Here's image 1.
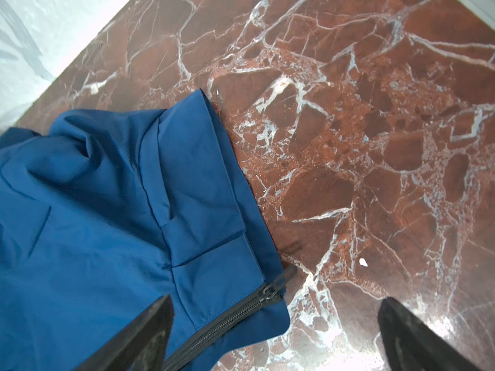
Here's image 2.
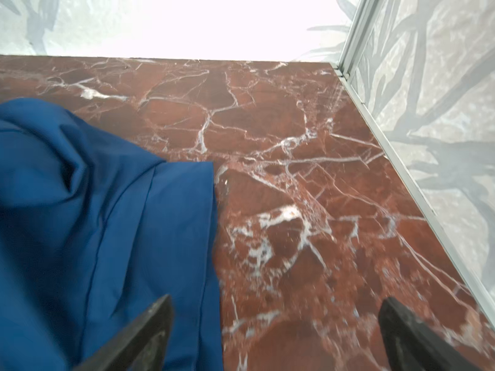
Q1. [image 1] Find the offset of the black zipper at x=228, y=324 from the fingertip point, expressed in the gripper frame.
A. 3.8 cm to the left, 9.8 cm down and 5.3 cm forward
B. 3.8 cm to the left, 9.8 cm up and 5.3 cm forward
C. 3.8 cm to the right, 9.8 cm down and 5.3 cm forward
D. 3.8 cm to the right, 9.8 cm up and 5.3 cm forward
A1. A

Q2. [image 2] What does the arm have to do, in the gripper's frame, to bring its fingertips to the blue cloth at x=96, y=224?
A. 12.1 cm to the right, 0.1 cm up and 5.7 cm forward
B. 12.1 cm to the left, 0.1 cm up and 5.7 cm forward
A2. B

